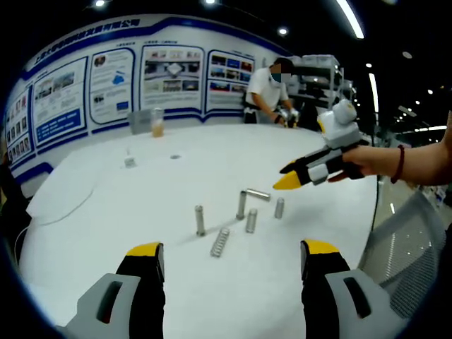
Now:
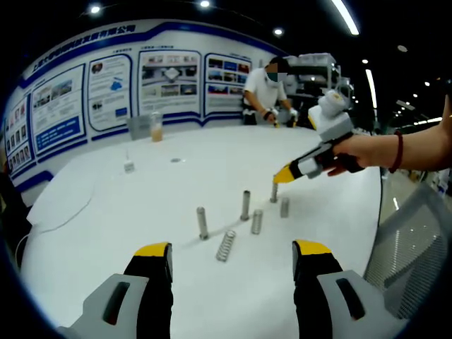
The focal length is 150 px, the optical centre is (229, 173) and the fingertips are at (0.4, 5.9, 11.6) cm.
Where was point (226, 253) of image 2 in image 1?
[220, 249]
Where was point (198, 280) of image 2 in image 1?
[193, 275]
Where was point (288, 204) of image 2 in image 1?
[283, 205]
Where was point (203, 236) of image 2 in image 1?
[199, 233]
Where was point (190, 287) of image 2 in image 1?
[184, 282]
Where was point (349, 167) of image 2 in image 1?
[351, 174]
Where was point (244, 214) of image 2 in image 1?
[239, 213]
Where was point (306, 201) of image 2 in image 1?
[302, 203]
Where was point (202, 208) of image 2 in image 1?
[200, 207]
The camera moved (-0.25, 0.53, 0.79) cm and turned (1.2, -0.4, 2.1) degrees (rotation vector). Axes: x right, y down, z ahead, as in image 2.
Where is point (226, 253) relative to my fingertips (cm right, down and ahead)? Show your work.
Same point in image 1: (220, 249)
Lens distortion: small
Without the rotation = (220, 249) rotated by (-1.2, 0.4, -2.1) degrees = (224, 253)
Parallax in x = 224 - 226 = -2 px, too small to triangulate
Depth: about 19.3 cm
Right of the camera: about -0.4 cm
Down from the camera: about 11.5 cm
Offset = (right, down, depth) - fingertips = (-0.4, 11.5, 19.3) - (0.4, 5.9, 11.6) = (-0.8, 5.6, 7.7) cm
Between the fingers? no
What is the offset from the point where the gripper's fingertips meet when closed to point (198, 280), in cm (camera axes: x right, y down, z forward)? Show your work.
Same point in image 1: (193, 275)
Lens distortion: too large to triangulate
Depth: about 15.2 cm
Right of the camera: about -3.9 cm
Down from the camera: about 13.7 cm
Offset = (right, down, depth) - fingertips = (-3.9, 13.7, 15.2) - (0.4, 5.9, 11.6) = (-4.3, 7.8, 3.6) cm
Between the fingers? no
